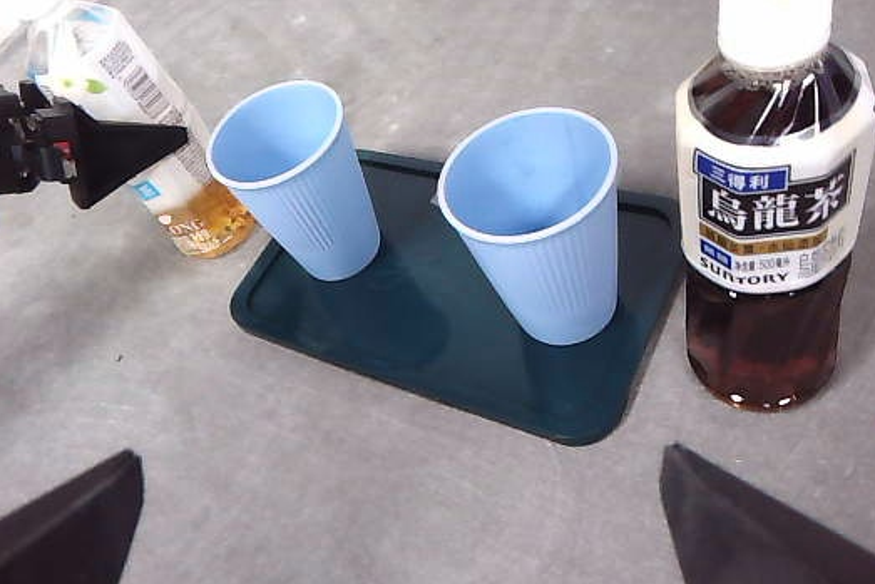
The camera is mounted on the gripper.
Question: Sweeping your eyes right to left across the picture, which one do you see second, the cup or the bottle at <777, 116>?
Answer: the cup

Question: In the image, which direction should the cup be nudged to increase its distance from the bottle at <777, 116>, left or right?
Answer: left

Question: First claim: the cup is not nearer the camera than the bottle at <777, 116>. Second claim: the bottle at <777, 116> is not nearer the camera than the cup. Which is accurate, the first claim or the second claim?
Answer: the first claim

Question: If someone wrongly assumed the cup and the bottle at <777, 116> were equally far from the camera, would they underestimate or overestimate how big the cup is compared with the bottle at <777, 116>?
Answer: underestimate

